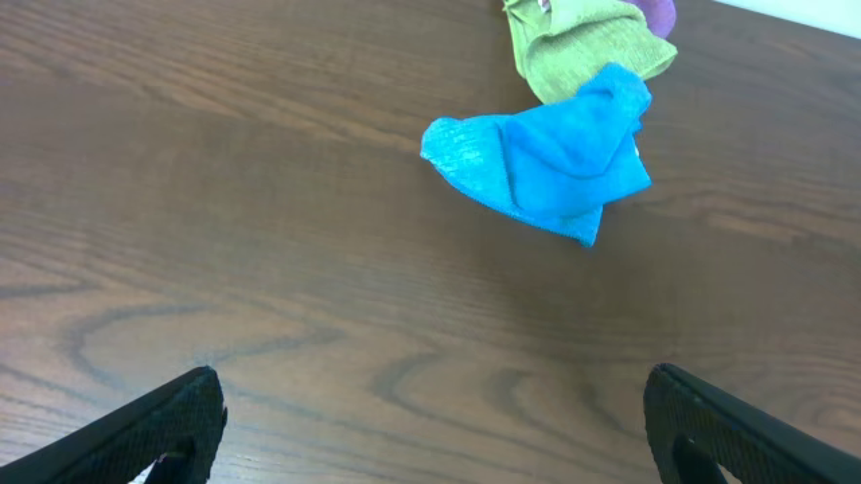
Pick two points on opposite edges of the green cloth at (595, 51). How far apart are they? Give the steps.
True size ≈ 16.4 cm
Opposite edges: (514, 51), (676, 51)
Apparent size = 676 - 514 = 162 px
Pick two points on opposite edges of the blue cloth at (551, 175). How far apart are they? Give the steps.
True size ≈ 13.5 cm
Opposite edges: (530, 109), (572, 237)
Apparent size = sqrt((572 - 530)^2 + (237 - 109)^2) = 135 px
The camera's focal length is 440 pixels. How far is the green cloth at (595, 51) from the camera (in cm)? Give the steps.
Distance = focal length * true size / apparent size = 440 * 16.4 / 162 = 44.5 cm
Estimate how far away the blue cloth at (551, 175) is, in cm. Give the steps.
Distance = focal length * true size / apparent size = 440 * 13.5 / 135 = 44.0 cm
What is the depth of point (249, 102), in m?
0.420
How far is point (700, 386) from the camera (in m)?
0.080
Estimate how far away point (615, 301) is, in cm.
39.9
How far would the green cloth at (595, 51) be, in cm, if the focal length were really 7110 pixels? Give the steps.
Distance = focal length * true size / apparent size = 7110 * 16.4 / 162 = 719.8 cm
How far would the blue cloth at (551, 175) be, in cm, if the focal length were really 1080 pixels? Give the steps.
Distance = focal length * true size / apparent size = 1080 * 13.5 / 135 = 108.0 cm
